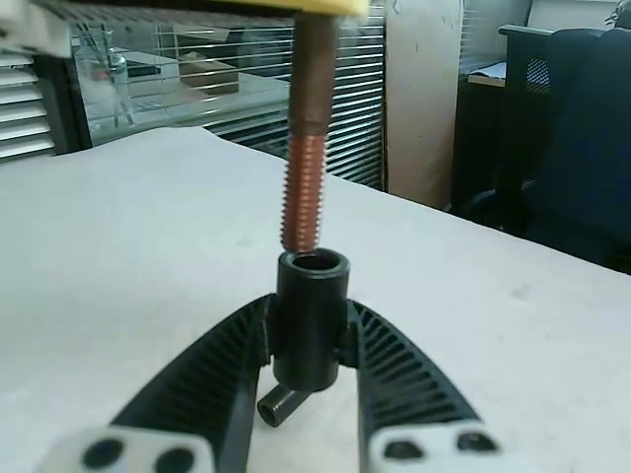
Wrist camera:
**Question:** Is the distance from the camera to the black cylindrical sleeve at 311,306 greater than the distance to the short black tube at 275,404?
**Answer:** no

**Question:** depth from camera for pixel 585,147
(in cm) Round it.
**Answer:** 62 centimetres.

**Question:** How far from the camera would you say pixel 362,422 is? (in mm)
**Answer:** Roughly 89 millimetres.

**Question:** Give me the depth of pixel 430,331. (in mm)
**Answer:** It's about 347 millimetres away.

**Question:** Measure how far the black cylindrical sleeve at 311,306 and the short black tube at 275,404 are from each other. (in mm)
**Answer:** They're about 168 millimetres apart.

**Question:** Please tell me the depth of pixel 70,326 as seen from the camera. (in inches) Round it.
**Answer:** It's 14 inches away.

